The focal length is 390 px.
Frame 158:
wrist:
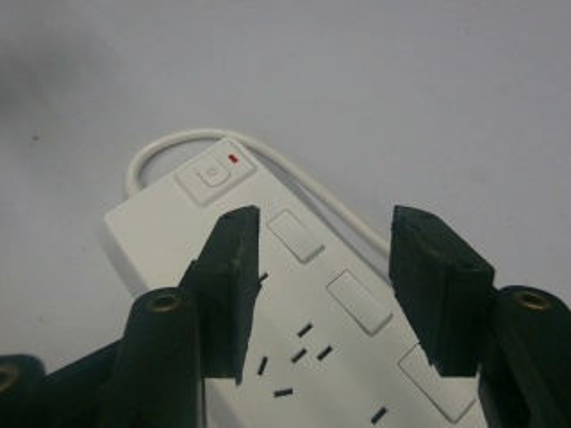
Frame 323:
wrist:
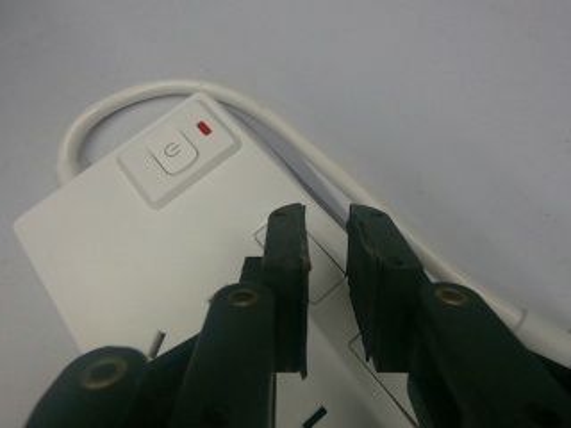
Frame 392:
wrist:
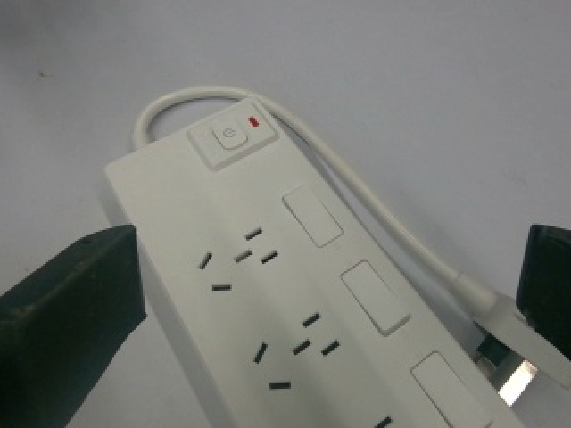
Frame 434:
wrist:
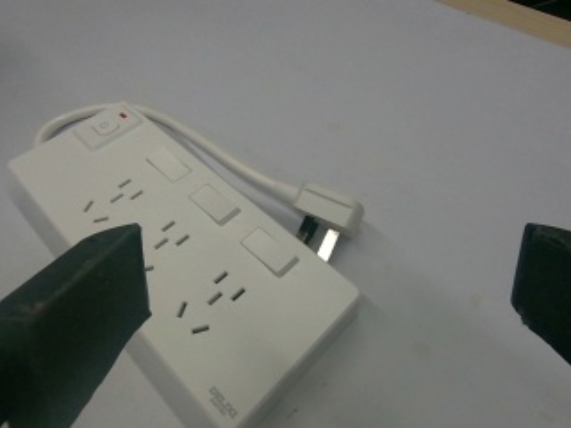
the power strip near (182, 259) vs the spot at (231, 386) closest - the spot at (231, 386)
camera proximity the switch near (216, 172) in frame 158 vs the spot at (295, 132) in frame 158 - the switch near (216, 172) in frame 158
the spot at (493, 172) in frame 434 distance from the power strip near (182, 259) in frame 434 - 20.7 cm
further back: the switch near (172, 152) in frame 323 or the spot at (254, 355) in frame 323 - the switch near (172, 152) in frame 323
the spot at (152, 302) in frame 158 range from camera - 6.9 cm
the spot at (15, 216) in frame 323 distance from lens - 16.3 cm
